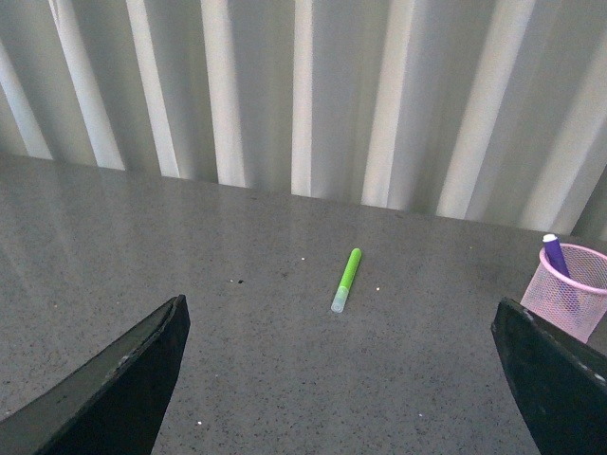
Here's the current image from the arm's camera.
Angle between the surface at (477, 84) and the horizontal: 87°
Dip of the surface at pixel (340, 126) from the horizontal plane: 88°
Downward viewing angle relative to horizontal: 31°
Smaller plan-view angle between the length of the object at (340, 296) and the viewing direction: 17°
